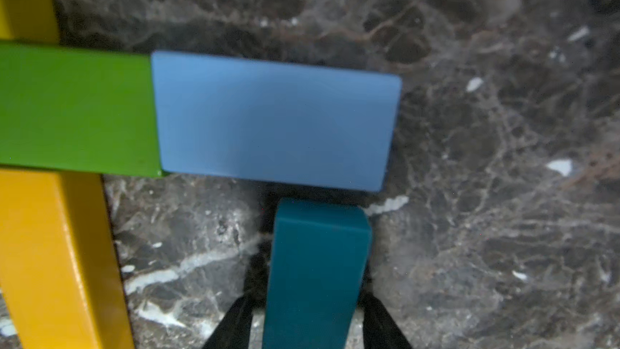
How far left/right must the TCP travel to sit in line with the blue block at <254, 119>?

0.5 inches left.

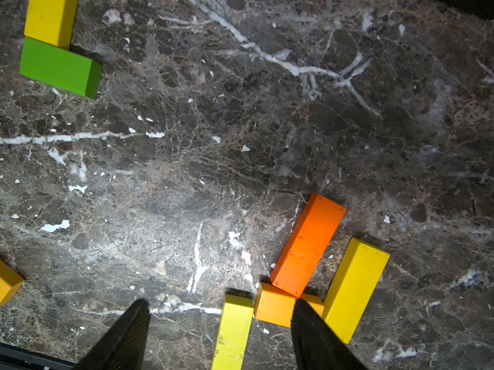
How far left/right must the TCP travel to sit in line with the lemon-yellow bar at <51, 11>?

5.6 inches left.

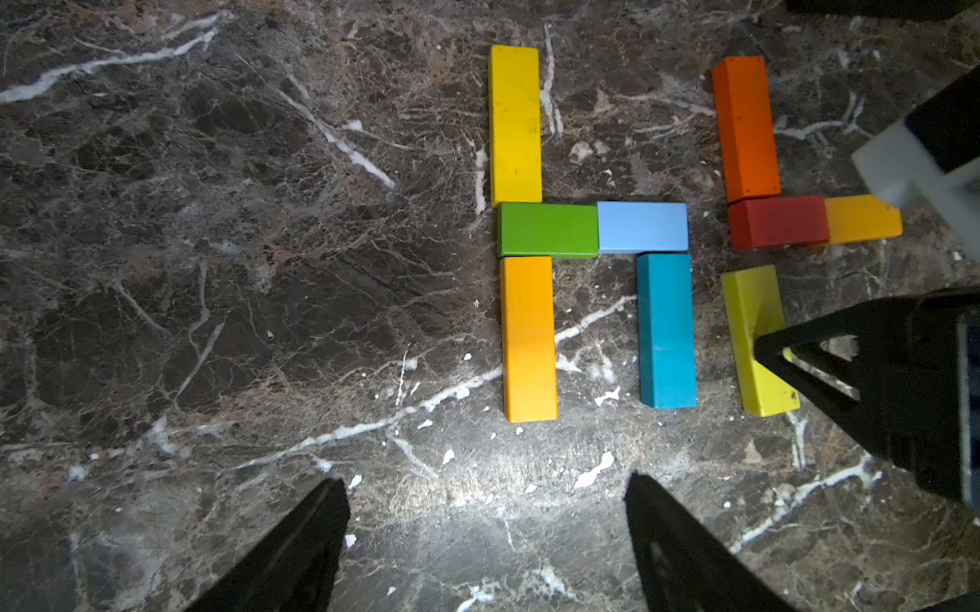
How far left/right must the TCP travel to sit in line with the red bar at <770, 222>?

7.5 inches right.

